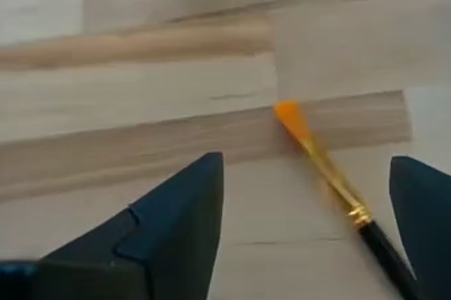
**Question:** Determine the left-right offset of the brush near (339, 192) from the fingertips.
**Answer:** 2 cm right.

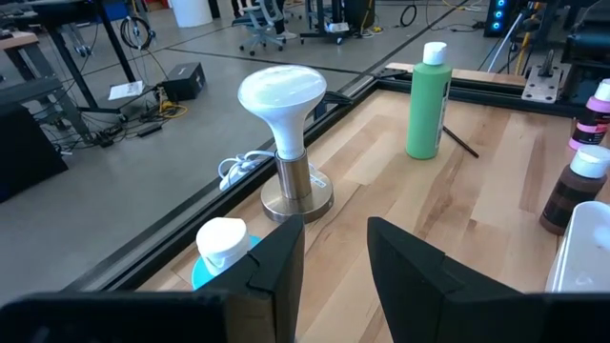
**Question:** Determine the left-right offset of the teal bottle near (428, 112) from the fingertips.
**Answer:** 16 cm right.

